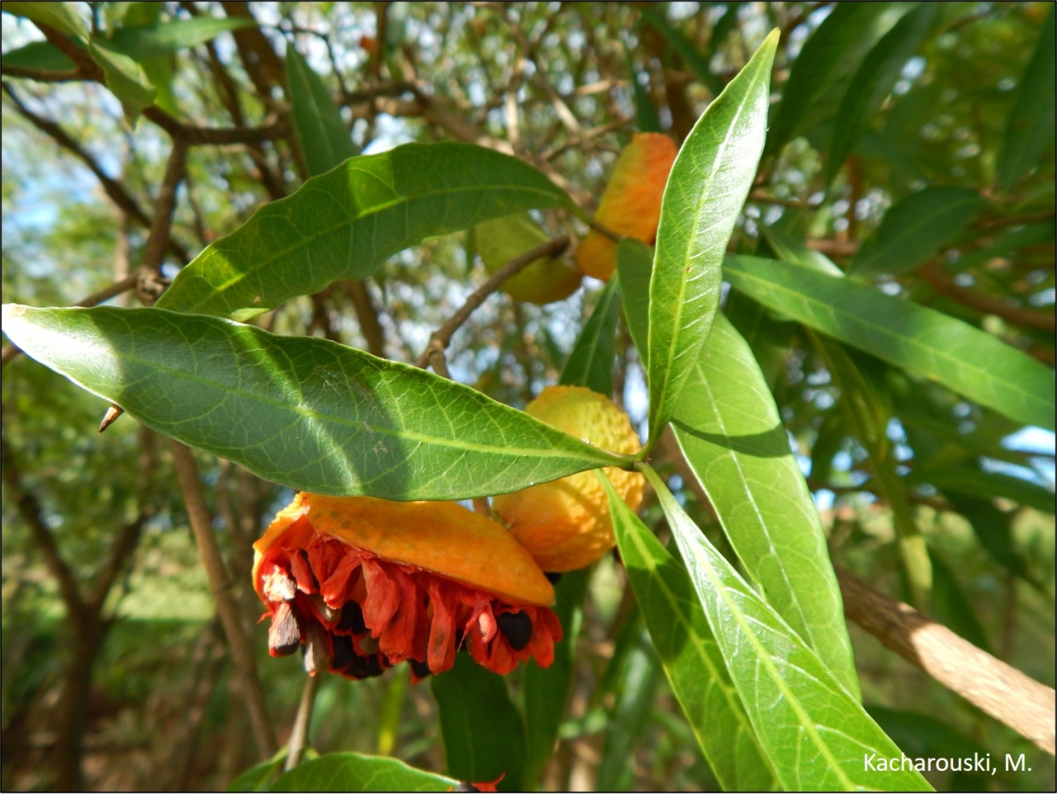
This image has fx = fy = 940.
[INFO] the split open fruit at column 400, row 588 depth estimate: 6.2in
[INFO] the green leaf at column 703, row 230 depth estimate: 5.5in
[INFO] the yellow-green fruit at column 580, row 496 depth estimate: 6.7in
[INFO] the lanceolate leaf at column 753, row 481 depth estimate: 6.1in
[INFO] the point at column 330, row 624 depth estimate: 6.4in
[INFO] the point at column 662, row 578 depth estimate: 6.7in
